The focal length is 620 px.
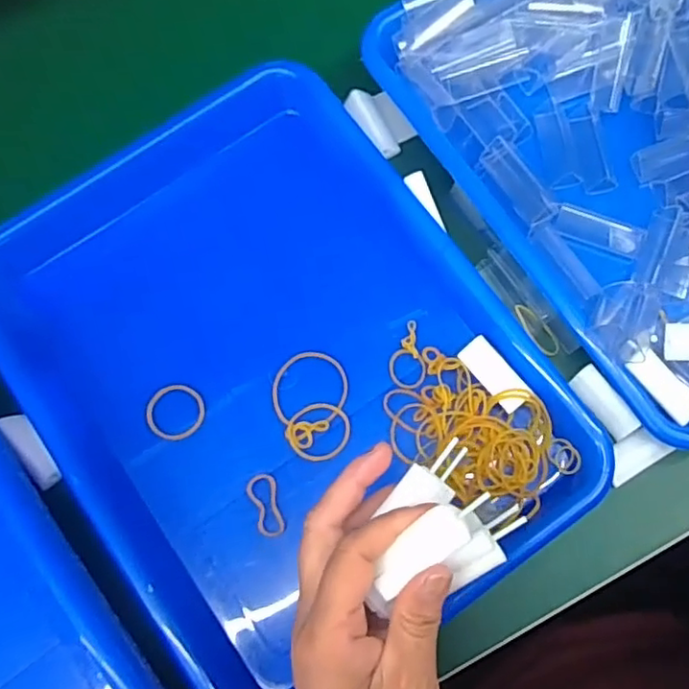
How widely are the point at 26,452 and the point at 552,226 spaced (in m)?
0.330

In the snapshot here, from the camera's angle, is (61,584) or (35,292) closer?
(61,584)

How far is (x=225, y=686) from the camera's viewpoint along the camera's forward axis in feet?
1.048

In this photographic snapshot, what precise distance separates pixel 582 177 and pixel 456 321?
127mm

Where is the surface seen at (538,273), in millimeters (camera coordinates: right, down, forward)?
(116, -42, 351)

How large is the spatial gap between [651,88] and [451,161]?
14.2cm

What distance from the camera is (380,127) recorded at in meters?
0.409

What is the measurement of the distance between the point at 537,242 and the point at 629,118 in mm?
112

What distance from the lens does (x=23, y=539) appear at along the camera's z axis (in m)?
0.334

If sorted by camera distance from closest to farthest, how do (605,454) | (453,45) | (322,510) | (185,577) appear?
1. (322,510)
2. (605,454)
3. (185,577)
4. (453,45)

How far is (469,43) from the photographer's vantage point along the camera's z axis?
398 mm

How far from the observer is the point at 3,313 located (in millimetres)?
394

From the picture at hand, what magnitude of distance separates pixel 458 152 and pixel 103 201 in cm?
22.9

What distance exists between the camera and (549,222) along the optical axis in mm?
365

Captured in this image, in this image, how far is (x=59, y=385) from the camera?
1.238 ft

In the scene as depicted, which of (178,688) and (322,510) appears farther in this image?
(178,688)

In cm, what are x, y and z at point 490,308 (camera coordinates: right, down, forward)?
(8.7, -2.1, 34.9)

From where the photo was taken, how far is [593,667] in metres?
0.325

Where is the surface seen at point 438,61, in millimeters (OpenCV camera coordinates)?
(63, -179, 399)

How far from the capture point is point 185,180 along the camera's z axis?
17.04 inches

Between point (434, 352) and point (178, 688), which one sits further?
point (434, 352)

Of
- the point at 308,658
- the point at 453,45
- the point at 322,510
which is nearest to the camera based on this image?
the point at 308,658

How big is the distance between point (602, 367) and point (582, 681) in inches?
7.09
